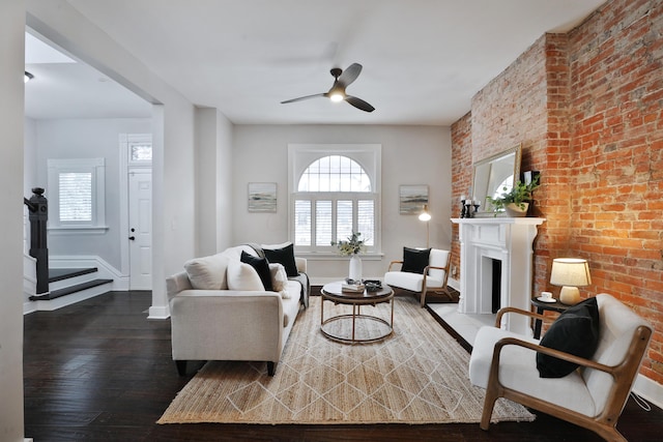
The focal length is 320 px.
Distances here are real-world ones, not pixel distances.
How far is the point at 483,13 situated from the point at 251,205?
4661 mm

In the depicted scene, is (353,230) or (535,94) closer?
(535,94)

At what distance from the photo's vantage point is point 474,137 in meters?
4.56

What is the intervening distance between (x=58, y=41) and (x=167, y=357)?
9.48 feet

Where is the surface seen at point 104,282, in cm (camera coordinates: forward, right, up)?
(541, -385, -103)

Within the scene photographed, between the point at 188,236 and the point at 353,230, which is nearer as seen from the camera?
the point at 188,236

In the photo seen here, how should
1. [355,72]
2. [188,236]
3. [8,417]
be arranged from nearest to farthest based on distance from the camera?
[8,417], [355,72], [188,236]

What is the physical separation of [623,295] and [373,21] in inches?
122

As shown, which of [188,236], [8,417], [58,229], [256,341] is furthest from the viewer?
[58,229]

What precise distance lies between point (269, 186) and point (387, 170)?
2292 mm

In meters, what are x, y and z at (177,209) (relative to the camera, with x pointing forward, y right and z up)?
(4.48, -2.16, 0.16)

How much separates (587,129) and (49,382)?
5035 millimetres

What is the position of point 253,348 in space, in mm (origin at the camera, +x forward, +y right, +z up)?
(2594, -635, -1034)

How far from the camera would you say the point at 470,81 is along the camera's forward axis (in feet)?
13.6

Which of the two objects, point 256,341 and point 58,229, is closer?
point 256,341

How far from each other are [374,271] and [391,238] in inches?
28.1

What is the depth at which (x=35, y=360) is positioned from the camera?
2.93 meters

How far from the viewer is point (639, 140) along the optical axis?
7.77 ft

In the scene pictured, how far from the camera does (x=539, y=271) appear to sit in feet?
10.5

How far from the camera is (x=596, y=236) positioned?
278 centimetres

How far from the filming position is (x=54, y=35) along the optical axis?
2555 mm

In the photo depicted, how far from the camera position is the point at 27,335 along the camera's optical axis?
351 centimetres

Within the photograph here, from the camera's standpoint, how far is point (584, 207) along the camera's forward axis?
2.92 meters
